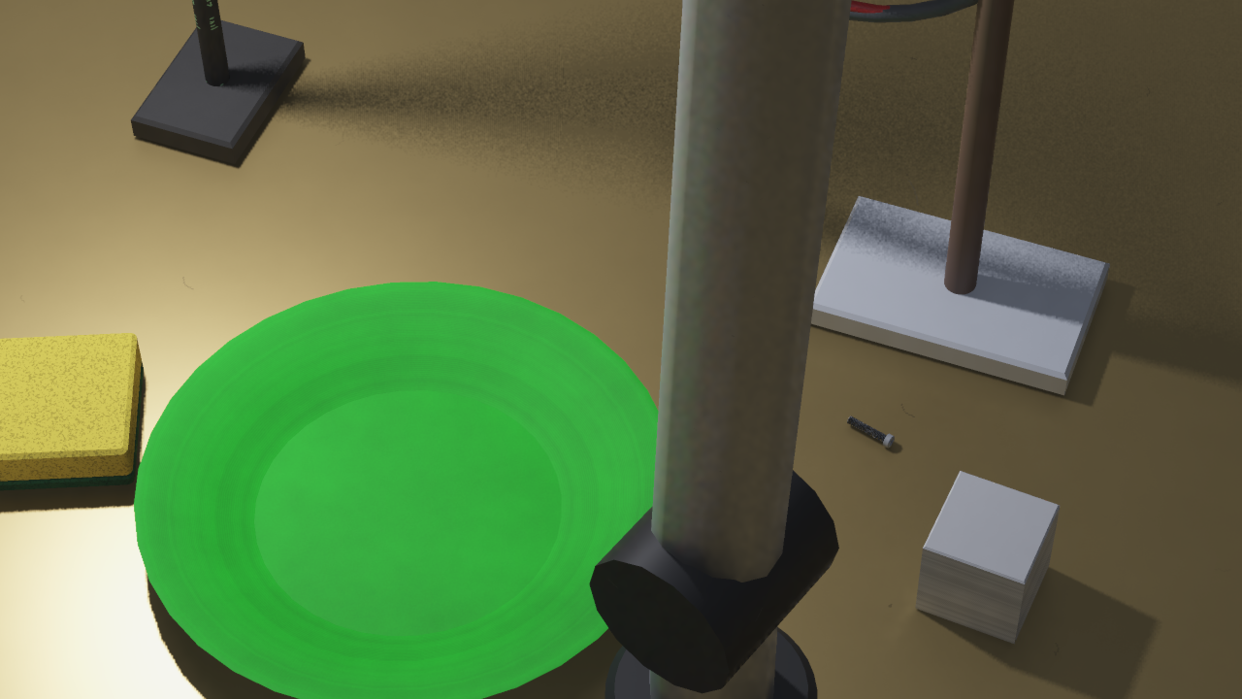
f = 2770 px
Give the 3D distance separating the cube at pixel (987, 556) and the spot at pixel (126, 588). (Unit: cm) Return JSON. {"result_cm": 38}
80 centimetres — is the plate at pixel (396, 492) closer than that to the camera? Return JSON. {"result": false}
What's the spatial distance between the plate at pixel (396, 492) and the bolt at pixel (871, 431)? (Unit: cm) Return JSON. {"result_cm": 22}
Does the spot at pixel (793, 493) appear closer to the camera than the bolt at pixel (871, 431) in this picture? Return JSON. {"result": true}
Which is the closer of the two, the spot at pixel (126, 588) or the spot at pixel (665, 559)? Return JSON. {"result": "spot at pixel (665, 559)"}
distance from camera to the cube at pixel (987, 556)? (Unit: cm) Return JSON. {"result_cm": 117}
